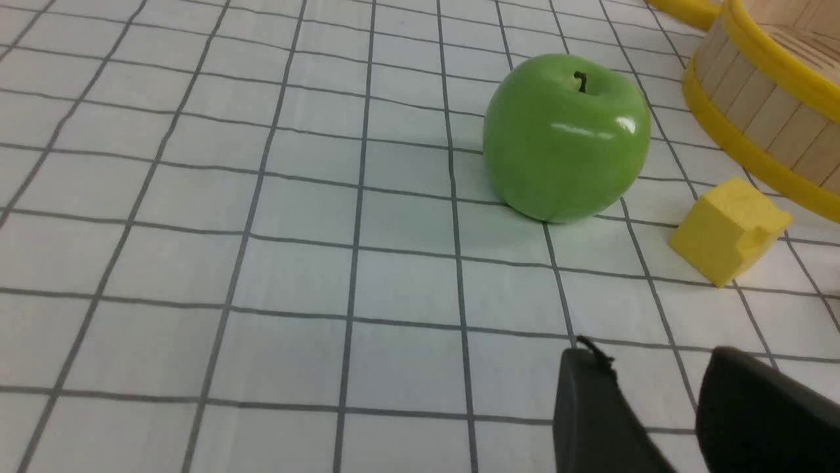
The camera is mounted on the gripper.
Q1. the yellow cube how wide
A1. 4.1 cm

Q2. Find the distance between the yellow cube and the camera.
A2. 28.6 cm

